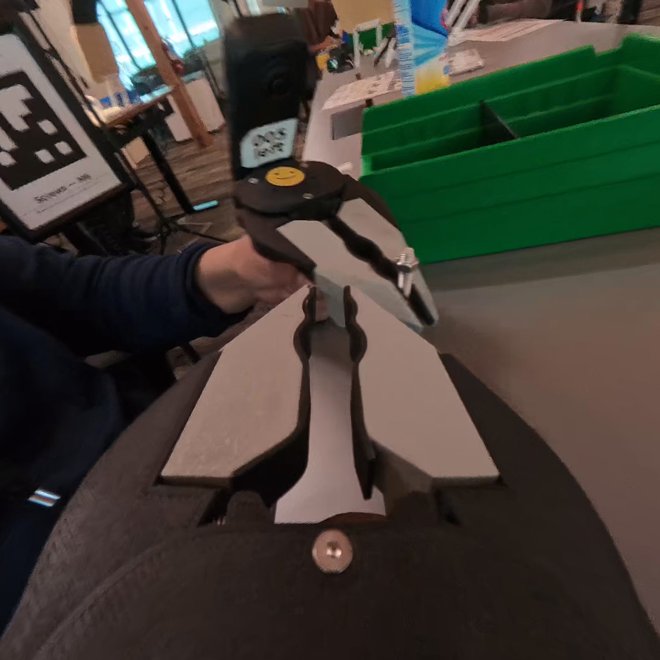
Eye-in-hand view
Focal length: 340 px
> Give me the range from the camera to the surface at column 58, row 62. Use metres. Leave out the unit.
1.555
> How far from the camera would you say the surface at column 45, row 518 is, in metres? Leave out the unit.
0.235
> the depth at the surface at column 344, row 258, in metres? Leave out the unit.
0.184
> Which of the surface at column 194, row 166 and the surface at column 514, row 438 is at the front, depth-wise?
surface at column 514, row 438
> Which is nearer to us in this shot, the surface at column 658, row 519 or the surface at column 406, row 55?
surface at column 658, row 519
